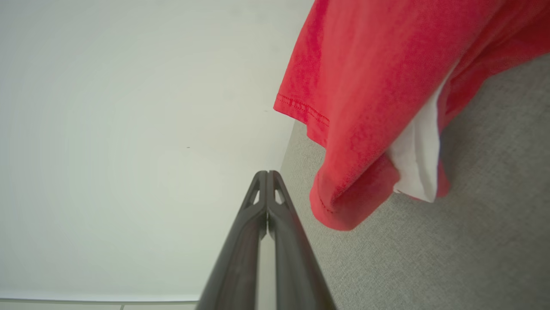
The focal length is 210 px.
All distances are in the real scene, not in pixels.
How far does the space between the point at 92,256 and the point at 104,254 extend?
0.118 feet

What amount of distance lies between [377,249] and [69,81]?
607mm

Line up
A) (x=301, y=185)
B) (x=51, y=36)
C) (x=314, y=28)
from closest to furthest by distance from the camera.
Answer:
1. (x=314, y=28)
2. (x=301, y=185)
3. (x=51, y=36)

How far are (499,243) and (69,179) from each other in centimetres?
74.1

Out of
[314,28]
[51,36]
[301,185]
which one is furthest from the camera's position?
[51,36]

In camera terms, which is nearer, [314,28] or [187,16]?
[314,28]

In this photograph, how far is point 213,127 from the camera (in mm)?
522

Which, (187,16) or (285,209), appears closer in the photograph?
(285,209)

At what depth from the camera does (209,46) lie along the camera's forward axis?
461mm

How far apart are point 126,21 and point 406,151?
0.536 meters

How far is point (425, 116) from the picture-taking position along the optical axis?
3.18 inches

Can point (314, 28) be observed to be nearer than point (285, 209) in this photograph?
No

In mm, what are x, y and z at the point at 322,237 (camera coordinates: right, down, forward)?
(56, 98, 247)

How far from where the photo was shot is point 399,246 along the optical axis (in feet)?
0.482

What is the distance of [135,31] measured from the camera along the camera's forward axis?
1.356ft

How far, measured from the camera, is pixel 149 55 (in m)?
0.438

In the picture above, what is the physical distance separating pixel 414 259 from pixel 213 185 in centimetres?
52.0

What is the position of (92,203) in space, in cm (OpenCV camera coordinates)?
(-48.1, 13.0, 54.0)

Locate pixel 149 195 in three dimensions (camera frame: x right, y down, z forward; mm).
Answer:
(-335, 110, 560)

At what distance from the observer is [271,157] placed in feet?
1.884

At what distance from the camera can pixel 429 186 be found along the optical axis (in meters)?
0.096

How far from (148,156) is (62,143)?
18.3cm

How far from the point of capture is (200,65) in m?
0.470
